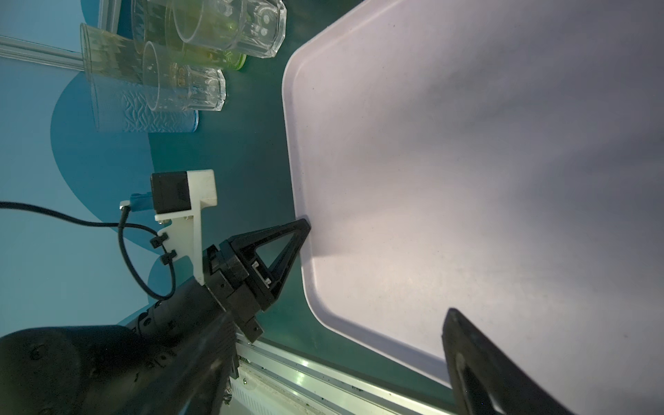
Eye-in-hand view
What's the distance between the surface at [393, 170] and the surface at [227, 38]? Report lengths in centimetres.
Just about 20.3 cm.
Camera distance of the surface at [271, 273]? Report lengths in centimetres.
22.2 cm, roughly.
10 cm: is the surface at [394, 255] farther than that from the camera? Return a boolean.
True
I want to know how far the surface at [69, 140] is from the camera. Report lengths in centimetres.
62.9 cm or so.
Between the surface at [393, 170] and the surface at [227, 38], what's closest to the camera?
The surface at [393, 170] is in front.
